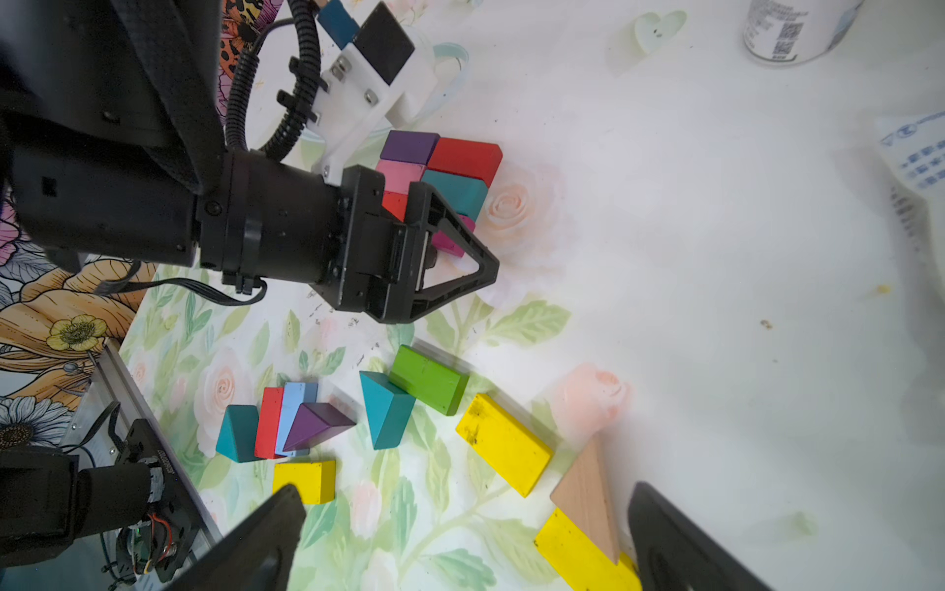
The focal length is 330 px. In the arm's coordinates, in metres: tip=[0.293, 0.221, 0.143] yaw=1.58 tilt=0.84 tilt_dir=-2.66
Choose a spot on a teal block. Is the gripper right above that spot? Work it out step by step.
Teal block: pixel (389, 403)
Where the gripper would land: (560, 447)
Gap right in the picture ≈ -0.114 m
Gap up in the picture ≈ 0.024 m
Picture right, in the arm's axes = (cos(yaw), sin(yaw)) = (cos(1.58), sin(1.58)) = (-0.009, 1.000)
Picture up, in the arm's axes = (-sin(yaw), cos(yaw)) = (-1.000, -0.009)
Move = gap right * picture right + gap up * picture up = -0.114 * (-0.009, 1.000) + 0.024 * (-1.000, -0.009) = (-0.023, -0.114) m
New position = tip + move = (0.293, 0.221) + (-0.023, -0.114) = (0.270, 0.107) m
Distance to move = sqrt((-0.023)^2 + (-0.114)^2) = 0.116 m
Lined up (within 0.02 m)? 0.116 >= 0.02, so no
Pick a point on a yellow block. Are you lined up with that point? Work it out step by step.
Yellow block: pixel (490, 429)
Where the gripper would land: (560, 447)
Gap right in the picture ≈ -0.042 m
Gap up in the picture ≈ 0.009 m
Picture right, in the arm's axes = (cos(yaw), sin(yaw)) = (cos(1.58), sin(1.58)) = (-0.009, 1.000)
Picture up, in the arm's axes = (-sin(yaw), cos(yaw)) = (-1.000, -0.009)
Move = gap right * picture right + gap up * picture up = -0.042 * (-0.009, 1.000) + 0.009 * (-1.000, -0.009) = (-0.009, -0.042) m
New position = tip + move = (0.293, 0.221) + (-0.009, -0.042) = (0.284, 0.179) m
Distance to move = sqrt((-0.009)^2 + (-0.042)^2) = 0.043 m
Lined up (within 0.02 m)? 0.043 >= 0.02, so no
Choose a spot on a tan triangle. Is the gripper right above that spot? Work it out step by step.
Tan triangle: pixel (582, 491)
Where the gripper would land: (560, 447)
Gap right in the picture ≈ 0.016 m
Gap up in the picture ≈ -0.017 m
Picture right, in the arm's axes = (cos(yaw), sin(yaw)) = (cos(1.58), sin(1.58)) = (-0.009, 1.000)
Picture up, in the arm's axes = (-sin(yaw), cos(yaw)) = (-1.000, -0.009)
Move = gap right * picture right + gap up * picture up = 0.016 * (-0.009, 1.000) + (-0.017) * (-1.000, -0.009) = (0.017, 0.016) m
New position = tip + move = (0.293, 0.221) + (0.017, 0.016) = (0.310, 0.237) m
Distance to move = sqrt(0.017^2 + 0.016^2) = 0.023 m
Lined up (within 0.02 m)? 0.023 >= 0.02, so no
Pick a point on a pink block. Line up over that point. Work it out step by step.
Pink block: pixel (411, 171)
Where the gripper would land: (560, 447)
Gap right in the picture ≈ -0.116 m
Gap up in the picture ≈ 0.215 m
Picture right, in the arm's axes = (cos(yaw), sin(yaw)) = (cos(1.58), sin(1.58)) = (-0.009, 1.000)
Picture up, in the arm's axes = (-sin(yaw), cos(yaw)) = (-1.000, -0.009)
Move = gap right * picture right + gap up * picture up = -0.116 * (-0.009, 1.000) + 0.215 * (-1.000, -0.009) = (-0.214, -0.118) m
New position = tip + move = (0.293, 0.221) + (-0.214, -0.118) = (0.079, 0.103) m
Distance to move = sqrt((-0.214)^2 + (-0.118)^2) = 0.244 m
Already lined up (within 0.02 m)? 0.244 >= 0.02, so no
